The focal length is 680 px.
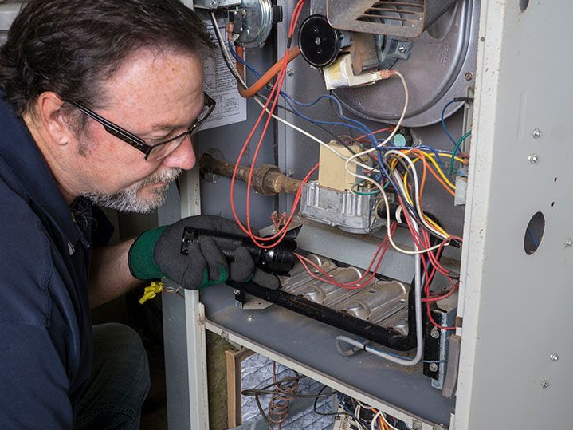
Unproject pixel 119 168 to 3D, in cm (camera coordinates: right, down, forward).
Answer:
(-28, -8, 115)

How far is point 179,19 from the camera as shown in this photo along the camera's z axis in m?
1.09

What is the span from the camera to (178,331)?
58.7 inches

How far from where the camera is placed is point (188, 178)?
135 cm

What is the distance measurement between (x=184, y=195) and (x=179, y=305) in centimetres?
25

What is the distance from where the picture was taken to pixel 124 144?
1102mm

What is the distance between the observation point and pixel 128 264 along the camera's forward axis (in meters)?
1.45

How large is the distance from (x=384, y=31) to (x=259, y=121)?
47cm

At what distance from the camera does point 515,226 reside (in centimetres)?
92

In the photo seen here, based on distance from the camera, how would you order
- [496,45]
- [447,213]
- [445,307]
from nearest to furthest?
[496,45] → [445,307] → [447,213]

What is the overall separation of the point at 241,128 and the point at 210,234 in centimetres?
28

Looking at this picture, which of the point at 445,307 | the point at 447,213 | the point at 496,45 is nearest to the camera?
the point at 496,45

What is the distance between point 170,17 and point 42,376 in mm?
571

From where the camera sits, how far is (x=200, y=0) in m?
1.24

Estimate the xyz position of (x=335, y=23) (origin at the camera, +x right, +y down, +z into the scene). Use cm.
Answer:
(8, -30, 106)

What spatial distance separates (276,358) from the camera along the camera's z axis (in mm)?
1270

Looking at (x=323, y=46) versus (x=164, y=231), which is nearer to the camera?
(x=323, y=46)

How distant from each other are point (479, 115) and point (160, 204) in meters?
0.68

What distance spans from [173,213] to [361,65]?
1.72 ft

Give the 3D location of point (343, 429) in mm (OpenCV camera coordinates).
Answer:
(139, 520, 1638)

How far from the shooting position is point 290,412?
1.68 m

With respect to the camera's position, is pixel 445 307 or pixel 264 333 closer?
pixel 445 307
